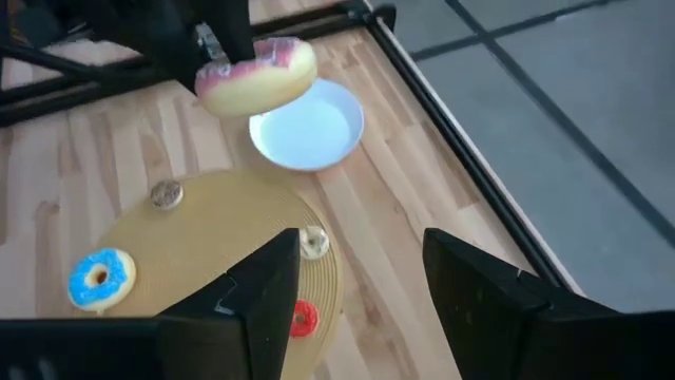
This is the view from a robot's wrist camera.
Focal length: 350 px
What's the horizontal offset of the pale donut at pixel (243, 89) from the tool tip in this view, in centimeters?
Answer:
Left 6.5 cm.
Would the gripper have to move left or right to meet the red donut at pixel (306, 315)?
Answer:
Left.
how far is the pale donut at pixel (243, 89) off the gripper line vertically in the hand cam
In centimeters, please.
Answer:
Up 4.0 cm.
How far ahead of your fingertips is the pale donut at pixel (243, 89), counting only the way the gripper faces, in centimeters?
Answer:
About 11.2 cm.
Along the direction of approach, how far does the red donut at pixel (306, 315) lie ahead of the tips, in centimeters?
Answer:
About 26.0 cm.
